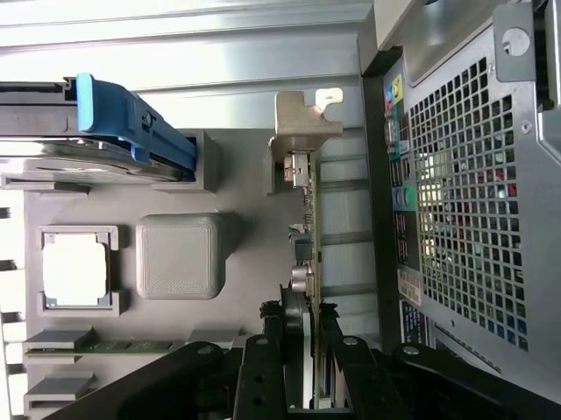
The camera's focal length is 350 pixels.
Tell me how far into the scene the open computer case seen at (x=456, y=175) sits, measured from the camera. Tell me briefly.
Looks like 15.9 centimetres.
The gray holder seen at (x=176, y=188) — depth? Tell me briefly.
21.9 centimetres, roughly.
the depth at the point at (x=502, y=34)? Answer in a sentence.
It's 10.7 centimetres away.
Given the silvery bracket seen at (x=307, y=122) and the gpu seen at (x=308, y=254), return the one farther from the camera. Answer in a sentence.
The more distant is the gpu.
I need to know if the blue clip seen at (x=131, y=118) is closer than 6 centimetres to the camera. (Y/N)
N
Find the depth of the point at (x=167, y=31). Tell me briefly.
Maybe 25.7 centimetres.
